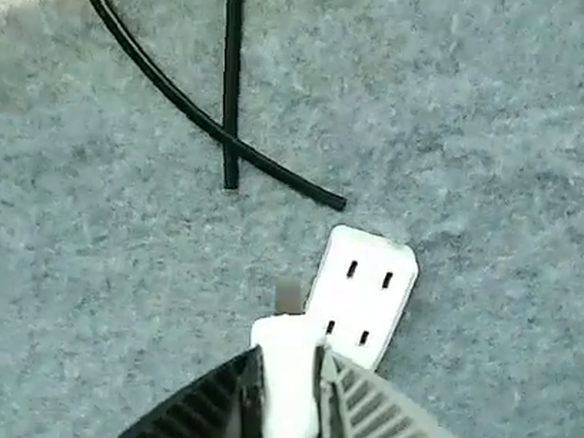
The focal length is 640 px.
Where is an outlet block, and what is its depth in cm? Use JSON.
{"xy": [361, 292], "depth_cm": 21.0}
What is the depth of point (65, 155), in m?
0.219
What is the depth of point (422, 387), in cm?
24.0
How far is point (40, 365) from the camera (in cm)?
24.0
